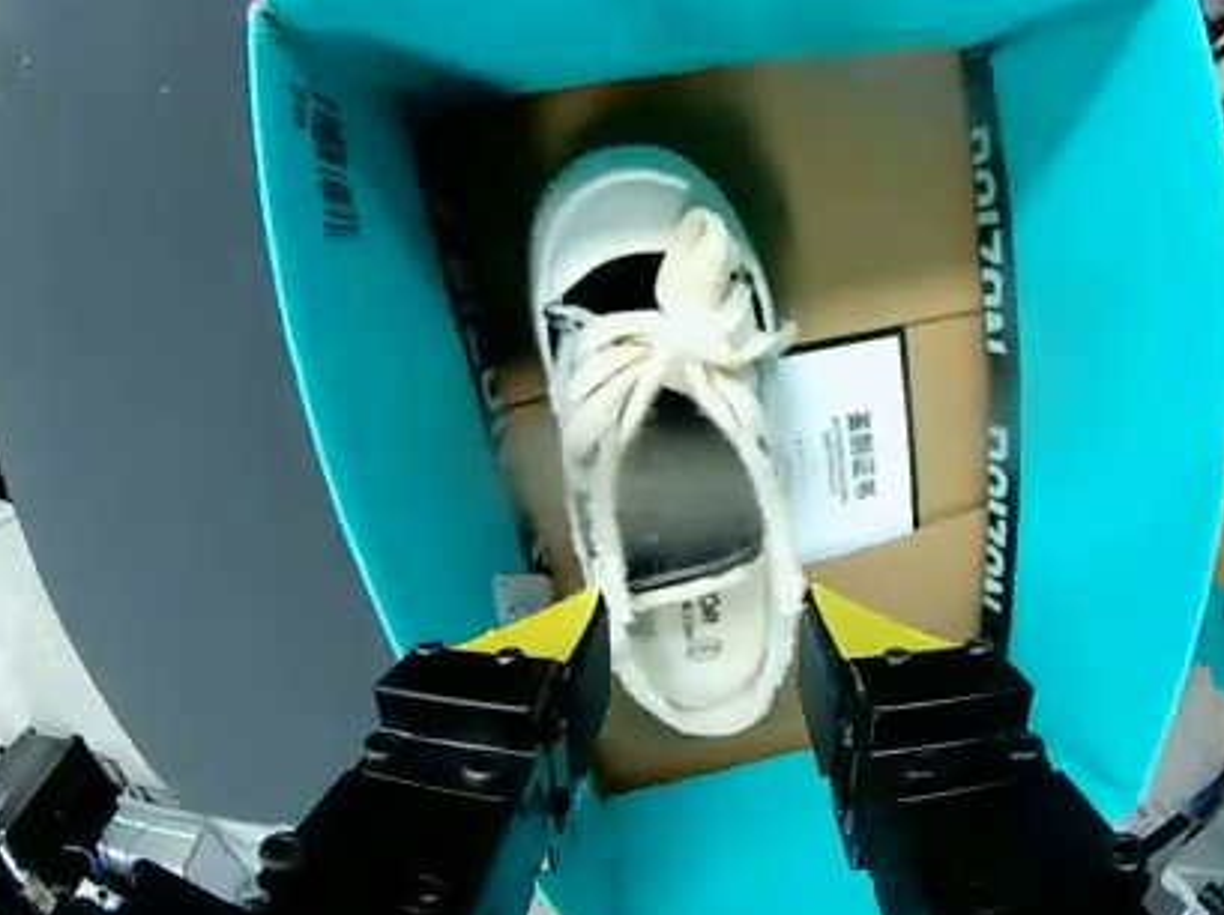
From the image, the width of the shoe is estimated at 6.8 cm.
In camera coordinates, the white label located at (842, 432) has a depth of 31.2 cm.
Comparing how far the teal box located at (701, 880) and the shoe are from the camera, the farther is the teal box.
